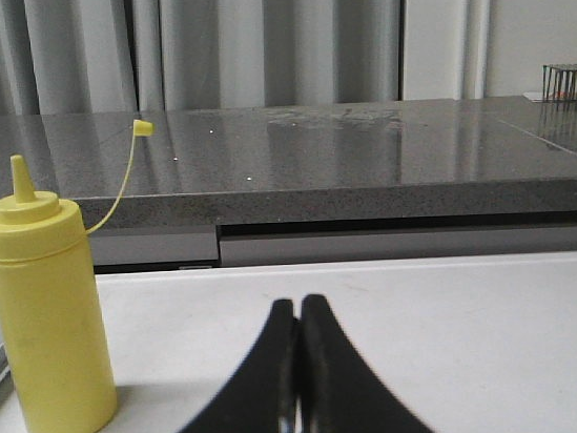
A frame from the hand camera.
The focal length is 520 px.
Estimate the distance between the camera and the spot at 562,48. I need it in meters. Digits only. 1.126
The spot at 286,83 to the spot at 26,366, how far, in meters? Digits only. 0.959
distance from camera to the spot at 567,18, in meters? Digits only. 1.103
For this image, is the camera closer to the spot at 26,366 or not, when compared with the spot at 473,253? yep
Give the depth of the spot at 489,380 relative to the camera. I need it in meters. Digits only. 0.412
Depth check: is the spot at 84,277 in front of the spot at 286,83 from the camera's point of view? yep
